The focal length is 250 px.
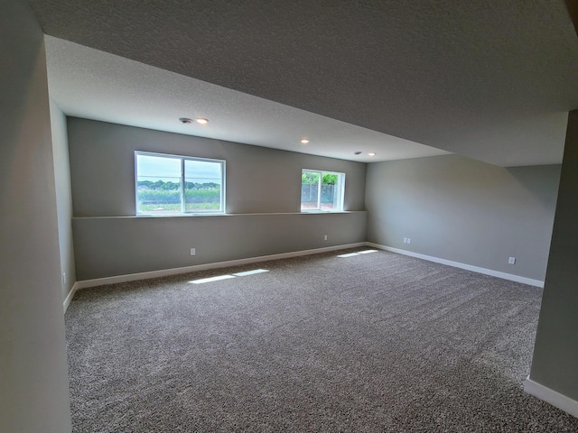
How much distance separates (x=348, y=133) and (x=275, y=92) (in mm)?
2339

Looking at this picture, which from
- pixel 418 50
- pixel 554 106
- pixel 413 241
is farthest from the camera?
pixel 413 241

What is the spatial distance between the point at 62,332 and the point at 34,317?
38 cm

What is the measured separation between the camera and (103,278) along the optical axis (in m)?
3.53

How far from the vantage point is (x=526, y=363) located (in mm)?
2141

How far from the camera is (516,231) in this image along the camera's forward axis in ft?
14.3

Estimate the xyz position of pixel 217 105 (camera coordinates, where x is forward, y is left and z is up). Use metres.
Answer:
(2.63, 0.77, 1.19)

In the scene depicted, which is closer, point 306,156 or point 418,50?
point 418,50

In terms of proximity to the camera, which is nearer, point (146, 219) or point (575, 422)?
point (575, 422)

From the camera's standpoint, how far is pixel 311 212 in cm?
585

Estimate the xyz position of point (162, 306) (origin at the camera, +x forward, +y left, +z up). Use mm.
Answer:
(2965, 1523, -1079)

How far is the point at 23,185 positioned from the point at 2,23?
0.46 meters

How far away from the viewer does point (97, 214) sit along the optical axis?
11.7 feet

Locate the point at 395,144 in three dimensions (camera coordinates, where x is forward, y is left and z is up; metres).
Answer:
(4.30, -1.85, 1.25)

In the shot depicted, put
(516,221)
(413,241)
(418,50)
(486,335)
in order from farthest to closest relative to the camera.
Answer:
(413,241)
(516,221)
(486,335)
(418,50)

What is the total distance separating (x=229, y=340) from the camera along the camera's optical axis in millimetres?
2328

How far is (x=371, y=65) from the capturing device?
117 cm

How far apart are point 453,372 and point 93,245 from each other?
173 inches

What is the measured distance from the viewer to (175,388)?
1.75 metres

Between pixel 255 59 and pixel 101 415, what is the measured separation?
2226 millimetres

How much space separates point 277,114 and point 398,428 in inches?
116

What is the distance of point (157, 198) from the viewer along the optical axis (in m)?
4.05

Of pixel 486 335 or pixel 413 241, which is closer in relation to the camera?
pixel 486 335
